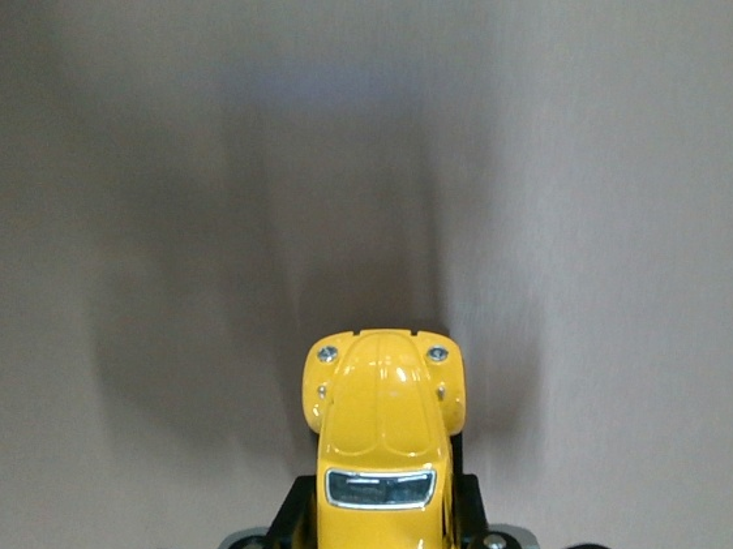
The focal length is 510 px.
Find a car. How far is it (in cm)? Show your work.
Position in the image: (381, 489)
Endpoints: (317, 477), (451, 477)
Span in pixels = 451 − 317 = 134 px
True span ≈ 3.4 cm
Depth = focal length × true span ÷ span in pixels = 510 × 3.4 ÷ 134 = 12.9 cm
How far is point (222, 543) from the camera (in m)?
0.155
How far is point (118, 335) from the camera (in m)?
0.152
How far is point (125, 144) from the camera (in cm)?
14.1
